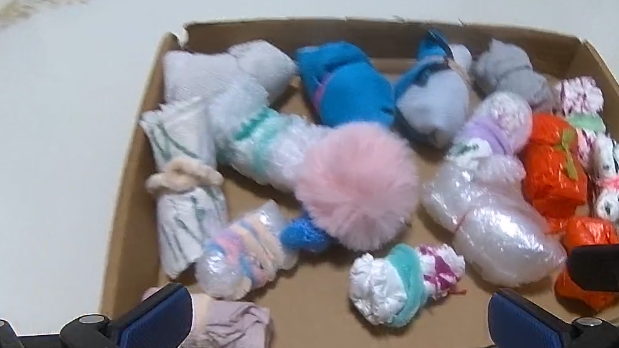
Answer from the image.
the fluffy pink pompom broader than 2 centimetres
Answer yes or no.
yes
Kindly provide the distance between the shallow brown cardboard tray located at x=315, y=324 and the fluffy pink pompom located at x=356, y=185. [centimetres]
7.6 centimetres
What distance is the fluffy pink pompom from the camera at (centimetres)?
22.0 centimetres
